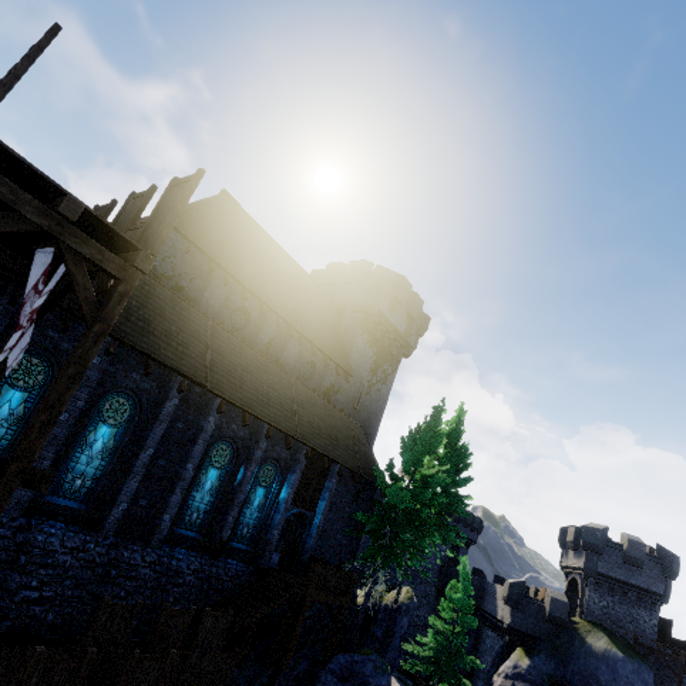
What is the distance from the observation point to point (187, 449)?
1772cm

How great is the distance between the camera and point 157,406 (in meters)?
16.7

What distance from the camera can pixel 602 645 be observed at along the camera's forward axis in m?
31.1

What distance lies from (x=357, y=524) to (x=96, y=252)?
23.1 m

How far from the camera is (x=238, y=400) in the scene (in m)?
19.1

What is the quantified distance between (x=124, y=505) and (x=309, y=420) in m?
10.2

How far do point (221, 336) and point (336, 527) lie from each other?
42.0 feet

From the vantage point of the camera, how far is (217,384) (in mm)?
18378

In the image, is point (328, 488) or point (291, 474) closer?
point (291, 474)

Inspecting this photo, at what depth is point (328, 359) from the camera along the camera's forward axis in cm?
2801

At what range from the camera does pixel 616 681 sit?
96.0 feet

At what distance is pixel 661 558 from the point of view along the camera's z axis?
34716 millimetres

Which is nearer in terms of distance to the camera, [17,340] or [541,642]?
[17,340]

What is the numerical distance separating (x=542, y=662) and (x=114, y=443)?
33.0 meters

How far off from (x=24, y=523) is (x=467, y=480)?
24239 mm

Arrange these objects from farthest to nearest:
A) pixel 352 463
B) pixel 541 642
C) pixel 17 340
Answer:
pixel 541 642, pixel 352 463, pixel 17 340

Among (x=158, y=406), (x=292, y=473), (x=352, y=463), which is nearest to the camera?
(x=158, y=406)

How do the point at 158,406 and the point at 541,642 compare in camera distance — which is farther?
the point at 541,642

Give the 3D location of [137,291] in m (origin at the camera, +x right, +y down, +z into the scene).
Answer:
(-7.63, -1.90, 16.84)

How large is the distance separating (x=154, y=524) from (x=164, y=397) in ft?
15.4

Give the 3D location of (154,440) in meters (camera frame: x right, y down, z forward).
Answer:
(-6.75, 3.50, 16.16)

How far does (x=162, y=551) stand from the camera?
16698mm

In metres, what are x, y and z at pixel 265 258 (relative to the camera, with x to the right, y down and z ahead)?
(-4.53, -4.90, 26.57)
